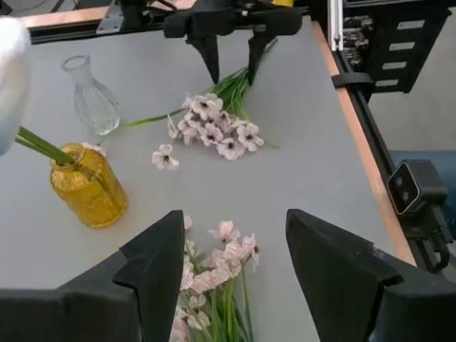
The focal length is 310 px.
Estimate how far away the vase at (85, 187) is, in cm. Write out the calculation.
Real span ≈ 5.9 cm
Endpoints: (67, 203), (109, 166)
Span in pixels = √((109 − 67)² + (203 − 166)²) = 56 px
Depth = focal length × real span ÷ span in pixels = 310 × 5.9 ÷ 56 = 32.7 cm
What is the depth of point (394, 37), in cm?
60.9
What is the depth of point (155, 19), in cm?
63.5
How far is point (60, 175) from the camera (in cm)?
30.9
